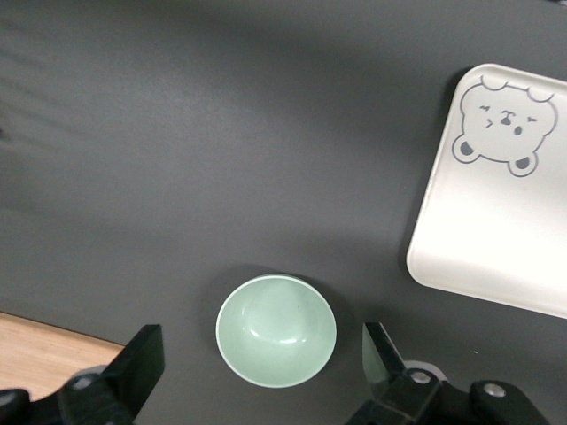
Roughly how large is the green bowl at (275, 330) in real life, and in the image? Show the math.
Actual size ≈ 13.4 cm
Edges: (234, 290), (317, 373)
Size in the image = √((317 - 234)² + (373 - 290)²) = 117 px
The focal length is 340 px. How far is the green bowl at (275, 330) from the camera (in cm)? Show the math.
Distance = focal length × actual size / size in the image = 340 × 13.4 / 117 = 38.9 cm
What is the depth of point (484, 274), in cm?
42.1
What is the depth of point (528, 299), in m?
0.426
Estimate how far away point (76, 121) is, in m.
0.402
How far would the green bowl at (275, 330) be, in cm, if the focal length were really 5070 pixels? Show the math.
Distance = focal length × actual size / size in the image = 5070 × 13.4 / 117 = 580.7 cm
